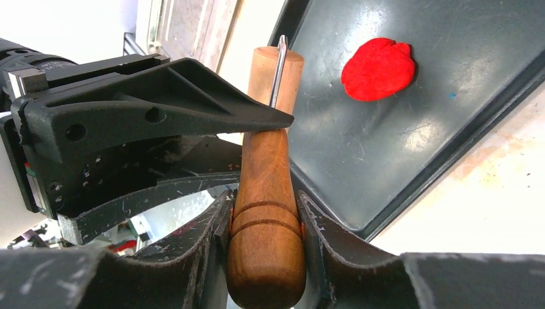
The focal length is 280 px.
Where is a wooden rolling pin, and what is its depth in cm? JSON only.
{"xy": [265, 255], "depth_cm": 9.7}
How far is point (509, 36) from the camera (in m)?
0.205
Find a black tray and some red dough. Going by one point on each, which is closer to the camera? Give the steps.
Black tray: at (373, 150), depth: about 29.8 cm
Red dough: at (377, 74), depth: about 26.9 cm
Comparison: 26.9 < 29.8
Answer: red dough
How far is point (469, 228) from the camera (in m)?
0.247
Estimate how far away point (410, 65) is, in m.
0.248
